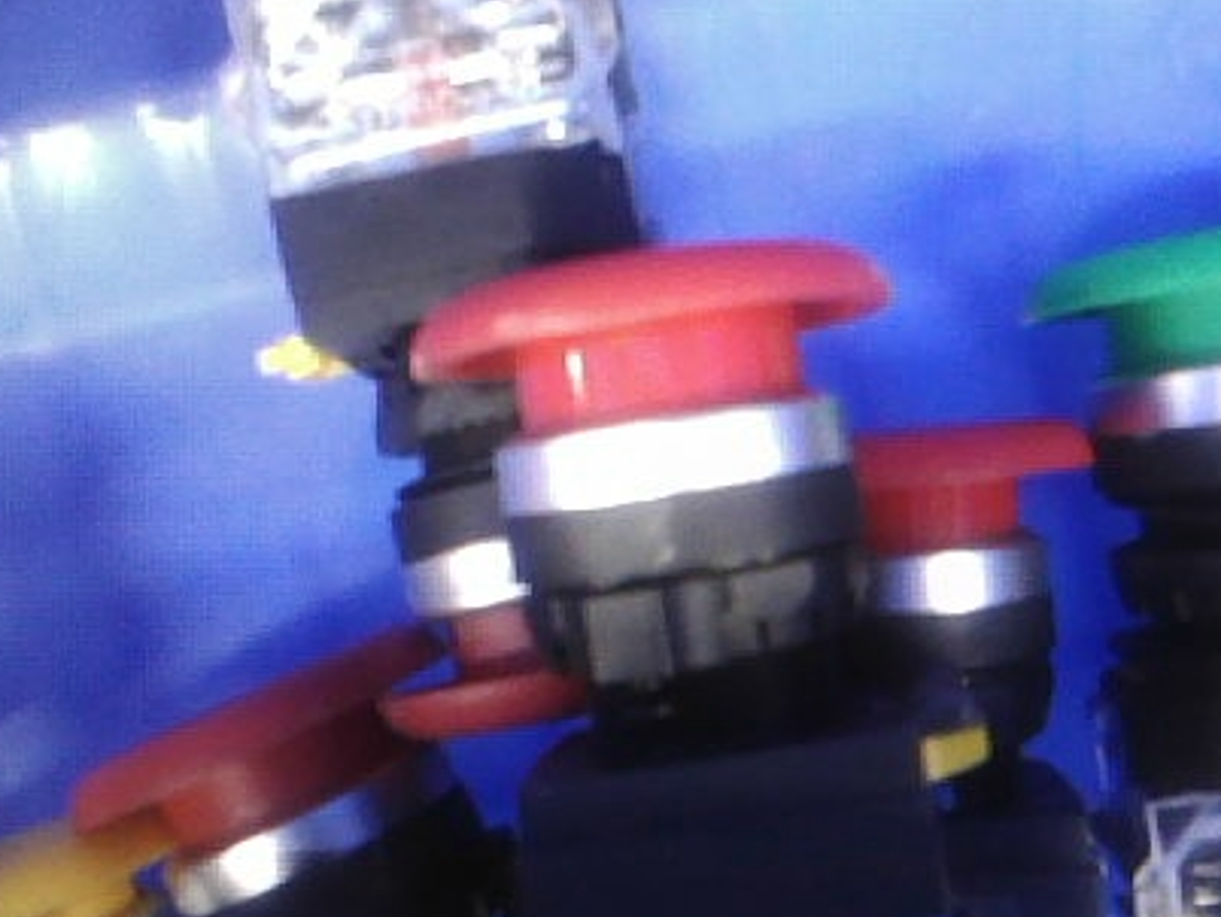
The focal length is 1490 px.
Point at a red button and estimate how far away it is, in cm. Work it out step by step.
Pixel: (663, 329)
Endpoints: (413, 371), (888, 296)
Size in the image = √((888 - 413)² + (371 - 296)²) = 481 px
True size ≈ 3.8 cm
Depth = focal length × true size / size in the image = 1490 × 3.8 / 481 = 11.8 cm
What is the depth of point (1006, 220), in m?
0.170
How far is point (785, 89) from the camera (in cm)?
16.9
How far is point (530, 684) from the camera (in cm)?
13.5
